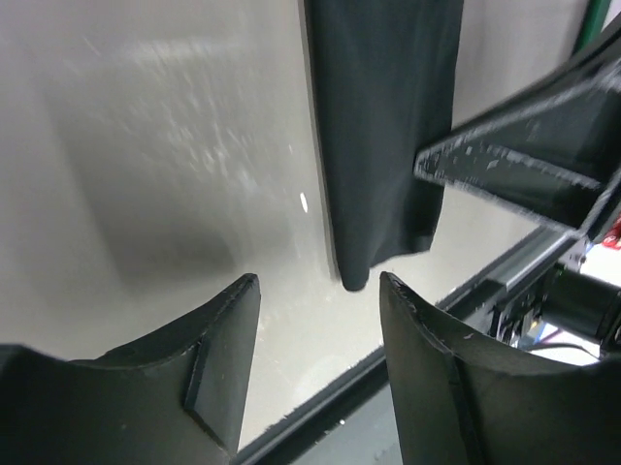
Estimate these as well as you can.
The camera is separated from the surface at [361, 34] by 0.150 m.
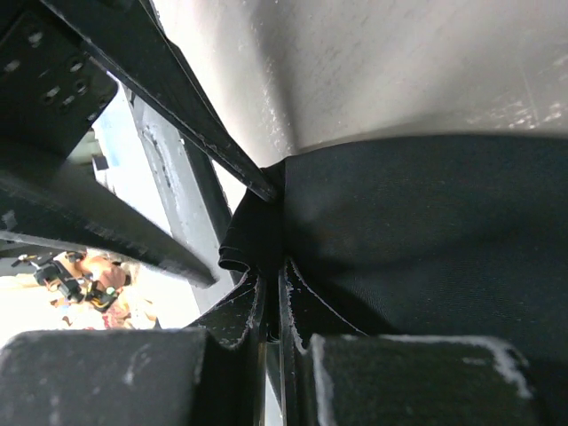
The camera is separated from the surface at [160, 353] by 0.032 m.
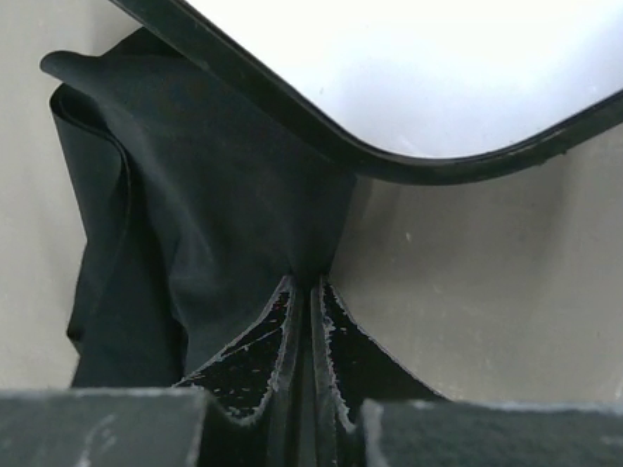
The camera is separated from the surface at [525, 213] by 0.119 m.
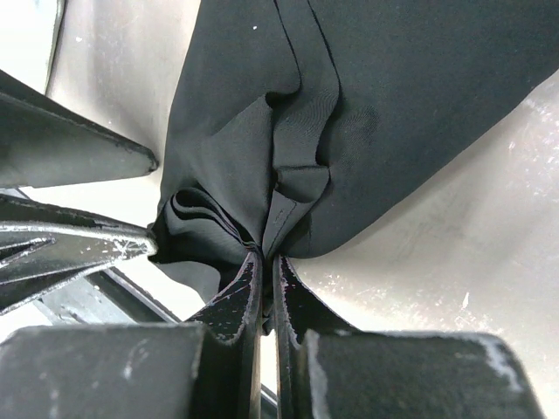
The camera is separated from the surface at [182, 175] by 0.151 m.
